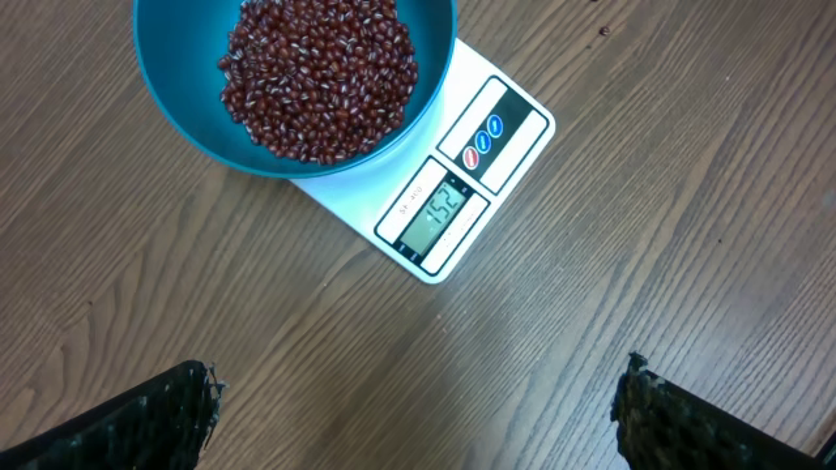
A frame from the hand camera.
How should I move — left/right, up/down — so the gripper aims at the blue bowl located at 180,26?
Options: left by 0.139 m; up by 0.074 m | left by 0.139 m; down by 0.074 m | right by 0.139 m; down by 0.074 m | right by 0.139 m; up by 0.074 m
left by 0.139 m; up by 0.074 m
Along the line the hand is pointing, how far ahead of the fingertips does the display located at 446,203 lie?
Options: 0.210 m | 0.351 m | 0.125 m | 0.075 m
0.210 m
would 0.13 m of forward travel leave the gripper short of the scale located at 419,200
Options: No | Yes
Yes
